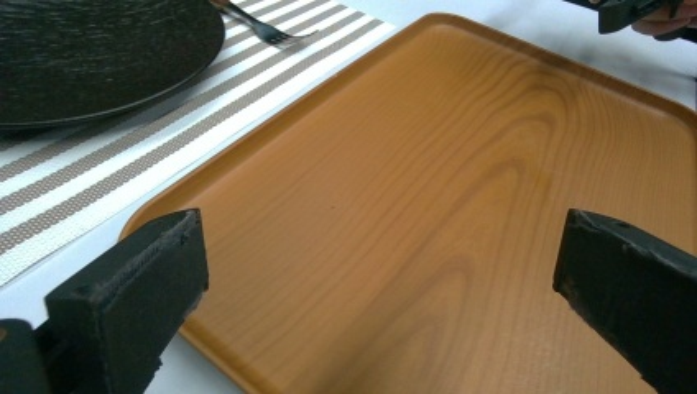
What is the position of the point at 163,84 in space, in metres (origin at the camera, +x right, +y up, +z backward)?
(-0.119, 0.073, -0.228)

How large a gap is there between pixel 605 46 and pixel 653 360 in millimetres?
451

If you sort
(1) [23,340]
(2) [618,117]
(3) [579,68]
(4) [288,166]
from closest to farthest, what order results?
(1) [23,340] → (4) [288,166] → (2) [618,117] → (3) [579,68]

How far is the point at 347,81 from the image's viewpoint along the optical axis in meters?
0.279

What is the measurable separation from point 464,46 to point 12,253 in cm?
36.9

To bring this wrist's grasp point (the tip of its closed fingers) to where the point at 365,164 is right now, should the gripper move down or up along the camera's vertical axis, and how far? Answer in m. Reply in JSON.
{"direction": "up", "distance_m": 0.028}

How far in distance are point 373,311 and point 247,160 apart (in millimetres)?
116

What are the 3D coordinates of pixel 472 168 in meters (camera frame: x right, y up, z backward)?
(0.083, 0.019, -0.238)

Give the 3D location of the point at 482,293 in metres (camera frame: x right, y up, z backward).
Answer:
(0.068, -0.048, -0.180)

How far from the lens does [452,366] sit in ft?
0.508

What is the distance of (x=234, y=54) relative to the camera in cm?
29.4

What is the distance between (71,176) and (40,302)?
0.074 m

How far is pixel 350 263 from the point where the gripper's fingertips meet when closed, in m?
0.073

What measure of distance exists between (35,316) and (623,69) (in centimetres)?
50.6

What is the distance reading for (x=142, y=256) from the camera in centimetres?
6.5

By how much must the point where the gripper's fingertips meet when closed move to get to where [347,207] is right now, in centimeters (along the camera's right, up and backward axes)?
(-1.0, 0.2, -9.0)

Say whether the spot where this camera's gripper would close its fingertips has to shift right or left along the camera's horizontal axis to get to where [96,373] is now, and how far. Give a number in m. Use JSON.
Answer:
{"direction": "left", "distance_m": 0.048}

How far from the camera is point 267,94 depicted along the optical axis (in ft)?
0.873

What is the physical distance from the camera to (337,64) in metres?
0.306

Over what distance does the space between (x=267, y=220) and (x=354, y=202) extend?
0.050 metres

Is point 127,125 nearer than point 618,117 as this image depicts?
Yes

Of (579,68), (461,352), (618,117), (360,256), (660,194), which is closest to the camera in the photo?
(461,352)

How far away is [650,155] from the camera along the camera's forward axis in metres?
0.274

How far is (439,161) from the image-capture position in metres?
0.237

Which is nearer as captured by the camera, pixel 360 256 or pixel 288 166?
pixel 360 256

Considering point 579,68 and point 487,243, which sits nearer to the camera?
point 487,243

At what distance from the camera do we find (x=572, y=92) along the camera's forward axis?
0.318 meters
